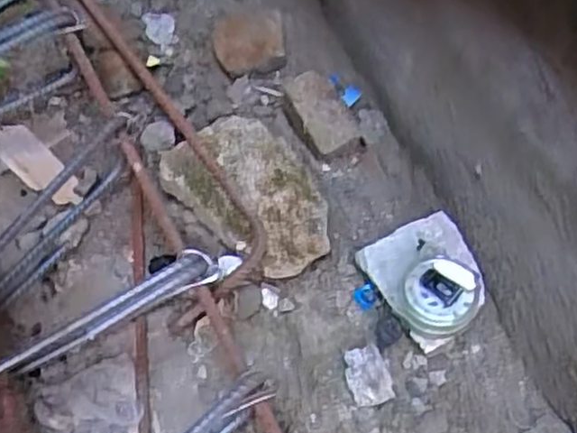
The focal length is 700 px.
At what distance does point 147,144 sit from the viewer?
70.1 centimetres

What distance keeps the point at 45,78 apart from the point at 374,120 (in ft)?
1.187

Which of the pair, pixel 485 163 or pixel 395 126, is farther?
pixel 395 126

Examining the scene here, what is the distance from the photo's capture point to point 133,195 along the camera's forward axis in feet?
2.257

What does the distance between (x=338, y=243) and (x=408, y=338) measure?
112 mm

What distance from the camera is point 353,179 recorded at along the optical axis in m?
0.673

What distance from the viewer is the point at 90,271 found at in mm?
645

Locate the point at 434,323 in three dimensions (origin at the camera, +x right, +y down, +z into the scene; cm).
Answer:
(11.4, 8.4, 54.6)

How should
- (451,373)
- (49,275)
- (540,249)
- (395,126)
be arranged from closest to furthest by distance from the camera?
(540,249), (451,373), (49,275), (395,126)

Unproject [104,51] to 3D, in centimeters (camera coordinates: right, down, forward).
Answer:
(-20.3, -18.1, 76.2)

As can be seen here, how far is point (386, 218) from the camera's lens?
647 mm

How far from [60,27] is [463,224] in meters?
0.411

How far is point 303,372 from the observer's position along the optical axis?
1.898ft

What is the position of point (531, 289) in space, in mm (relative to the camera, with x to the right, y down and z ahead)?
(188, 56, 541)

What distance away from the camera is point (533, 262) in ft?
1.739

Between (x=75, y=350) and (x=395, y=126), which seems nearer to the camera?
(x=75, y=350)

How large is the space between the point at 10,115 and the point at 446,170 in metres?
0.460

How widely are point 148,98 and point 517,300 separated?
0.420 m

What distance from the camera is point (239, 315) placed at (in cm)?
61.2

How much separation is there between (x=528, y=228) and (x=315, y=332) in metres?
0.196

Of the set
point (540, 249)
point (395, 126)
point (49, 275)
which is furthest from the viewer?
point (395, 126)

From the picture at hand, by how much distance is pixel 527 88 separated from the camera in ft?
1.569

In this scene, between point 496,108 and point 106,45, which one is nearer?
point 496,108
